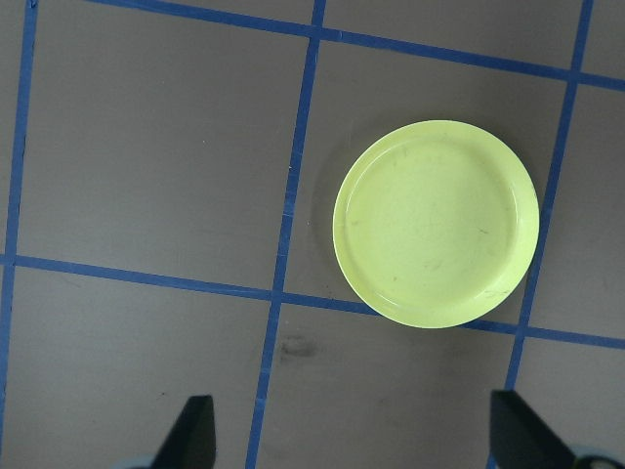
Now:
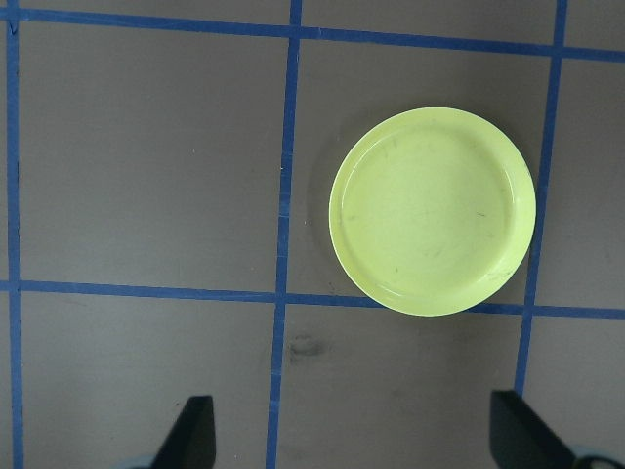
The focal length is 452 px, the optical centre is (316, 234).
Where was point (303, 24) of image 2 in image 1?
[324, 26]
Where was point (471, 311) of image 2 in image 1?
[464, 326]
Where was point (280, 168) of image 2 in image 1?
[288, 167]
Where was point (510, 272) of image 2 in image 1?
[507, 291]
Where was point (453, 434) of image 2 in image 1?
[436, 447]
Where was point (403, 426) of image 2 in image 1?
[387, 435]
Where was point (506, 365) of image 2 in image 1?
[494, 383]
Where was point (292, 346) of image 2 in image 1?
[284, 345]
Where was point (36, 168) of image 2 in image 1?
[43, 144]
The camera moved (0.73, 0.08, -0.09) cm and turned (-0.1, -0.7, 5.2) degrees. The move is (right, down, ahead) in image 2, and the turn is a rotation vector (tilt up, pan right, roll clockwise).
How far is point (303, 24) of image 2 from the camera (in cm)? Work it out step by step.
Match in image 1: (324, 26)
Lens distortion: small
Without the rotation = (324, 26) rotated by (0.1, 0.7, -5.2) degrees = (311, 25)
Parallax in x = 311 − 303 = 8 px, too small to triangulate
Estimated depth ≈ 39.4 cm
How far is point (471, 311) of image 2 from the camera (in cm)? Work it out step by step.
Match in image 1: (464, 326)
Lens distortion: small
Without the rotation = (464, 326) rotated by (0.1, 0.7, -5.2) degrees = (478, 311)
Parallax in x = 478 − 471 = 7 px, too small to triangulate
Estimated depth ≈ 43.3 cm
